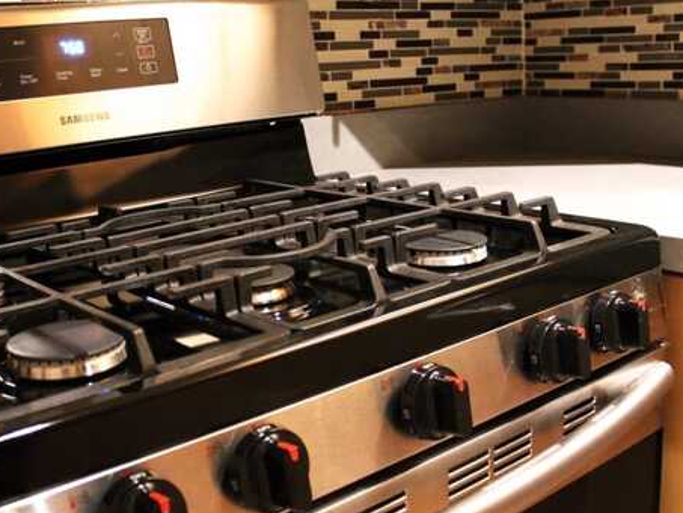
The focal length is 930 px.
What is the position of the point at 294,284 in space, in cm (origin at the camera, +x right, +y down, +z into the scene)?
(-4, 3, 85)

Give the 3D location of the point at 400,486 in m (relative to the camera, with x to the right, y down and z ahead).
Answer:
(0.05, 0.19, 0.77)

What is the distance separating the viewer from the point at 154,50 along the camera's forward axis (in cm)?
115

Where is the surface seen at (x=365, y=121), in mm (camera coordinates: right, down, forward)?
(39, -221, 1516)

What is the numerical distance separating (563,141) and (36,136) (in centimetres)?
102

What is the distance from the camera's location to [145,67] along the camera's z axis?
1.14 metres

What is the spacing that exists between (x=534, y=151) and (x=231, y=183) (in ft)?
2.24

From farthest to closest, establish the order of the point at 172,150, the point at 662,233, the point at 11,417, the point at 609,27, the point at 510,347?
the point at 609,27 → the point at 172,150 → the point at 662,233 → the point at 510,347 → the point at 11,417

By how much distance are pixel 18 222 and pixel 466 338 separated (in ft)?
1.86

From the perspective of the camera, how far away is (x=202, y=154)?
1230mm

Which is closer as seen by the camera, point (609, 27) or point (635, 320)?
point (635, 320)

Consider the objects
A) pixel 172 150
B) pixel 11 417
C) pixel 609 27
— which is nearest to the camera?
pixel 11 417

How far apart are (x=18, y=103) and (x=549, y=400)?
665mm

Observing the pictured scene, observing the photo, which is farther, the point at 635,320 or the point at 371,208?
the point at 371,208

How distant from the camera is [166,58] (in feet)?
3.80

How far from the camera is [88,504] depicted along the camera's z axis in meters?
0.59

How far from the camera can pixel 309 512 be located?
71cm

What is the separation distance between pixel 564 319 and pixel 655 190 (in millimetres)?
437

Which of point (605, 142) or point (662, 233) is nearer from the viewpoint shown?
point (662, 233)

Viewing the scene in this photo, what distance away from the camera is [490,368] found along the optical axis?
84 cm

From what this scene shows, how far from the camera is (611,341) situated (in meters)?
0.94

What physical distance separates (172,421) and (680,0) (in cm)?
126

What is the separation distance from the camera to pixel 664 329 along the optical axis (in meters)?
1.03
